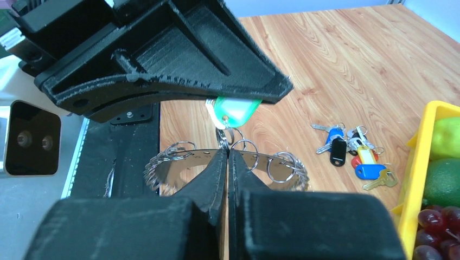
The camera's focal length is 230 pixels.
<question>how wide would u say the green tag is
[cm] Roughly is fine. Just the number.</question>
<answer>2</answer>
